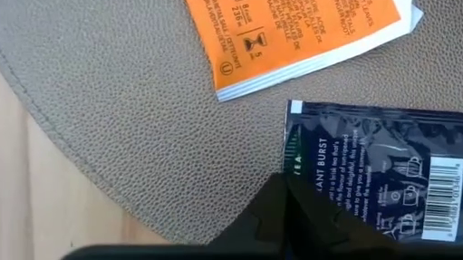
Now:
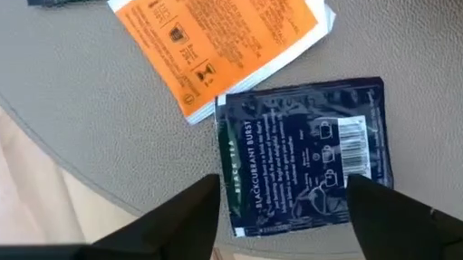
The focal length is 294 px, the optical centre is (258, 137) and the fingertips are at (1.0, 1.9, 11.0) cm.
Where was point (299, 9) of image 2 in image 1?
[379, 0]
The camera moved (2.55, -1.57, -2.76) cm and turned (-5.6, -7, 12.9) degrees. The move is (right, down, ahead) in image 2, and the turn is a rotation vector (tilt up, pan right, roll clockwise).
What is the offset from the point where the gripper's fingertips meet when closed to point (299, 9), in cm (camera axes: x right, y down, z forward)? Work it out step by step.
Same point in image 1: (379, 0)
Lens distortion: small
With the camera's turn undone = (379, 0) rotated by (5.6, 7, -12.9) degrees = (390, -77)
Parallax in x = 390 - 299 = 91 px
Pixels from centre = 390 - 258 = 132 px
Depth = (focal length * move right - pixels from centre * move ahead) / parallax = (294 * 2.55 - 132 * (-2.76)) / 91 = (749.7 - (-364.32)) / 91 = 1114.02 / 91 = 12.2 cm
Right of the camera = (x - centre x) * depth / focal length = (299 - 258) * 12.2 / 294 = 1.7 cm
Down from the camera = (y - centre y) * depth / focal length = (9 - 137) * 12.2 / 294 = -5.3 cm
Offset = (right, down, depth) - fingertips = (1.7, -5.3, 12.2) - (1.0, 1.9, 11.0) = (0.7, -7.2, 1.2) cm
Would closing now pinch that exact spot? no
